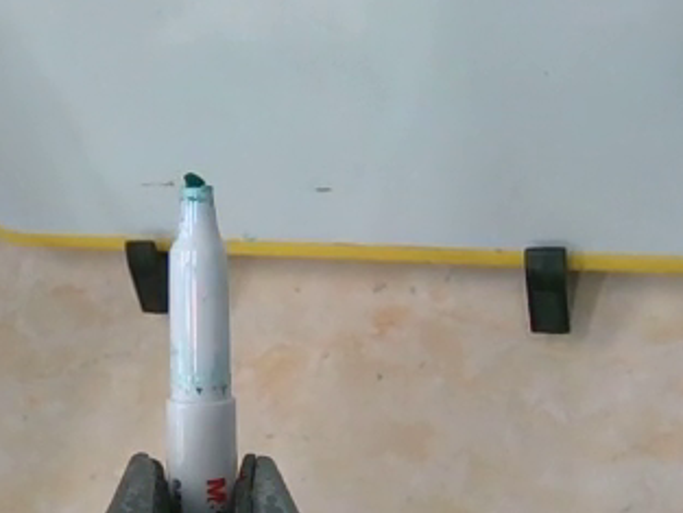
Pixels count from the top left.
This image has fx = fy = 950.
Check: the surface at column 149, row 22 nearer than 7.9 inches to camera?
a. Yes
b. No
b. No
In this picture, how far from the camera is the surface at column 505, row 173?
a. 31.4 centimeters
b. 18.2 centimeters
a. 31.4 centimeters
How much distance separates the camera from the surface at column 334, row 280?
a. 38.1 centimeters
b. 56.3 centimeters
a. 38.1 centimeters
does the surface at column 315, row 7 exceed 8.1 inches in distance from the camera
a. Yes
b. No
a. Yes
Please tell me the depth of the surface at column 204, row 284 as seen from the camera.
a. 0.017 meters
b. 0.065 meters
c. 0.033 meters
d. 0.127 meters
d. 0.127 meters
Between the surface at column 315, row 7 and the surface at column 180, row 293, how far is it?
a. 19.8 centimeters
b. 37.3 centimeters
a. 19.8 centimeters
